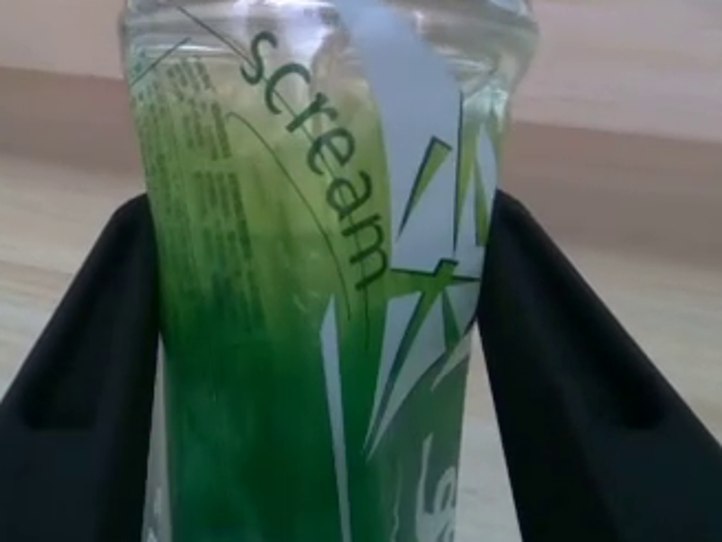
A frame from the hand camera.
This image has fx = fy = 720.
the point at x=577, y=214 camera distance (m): 0.37
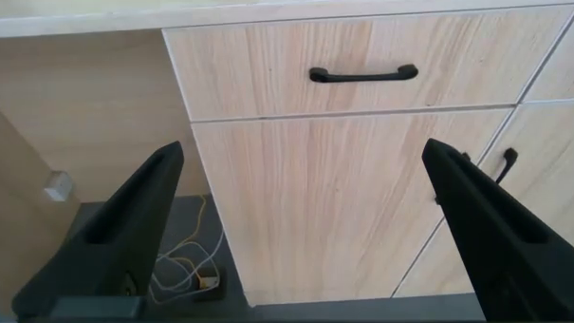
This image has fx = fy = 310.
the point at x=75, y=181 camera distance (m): 1.28
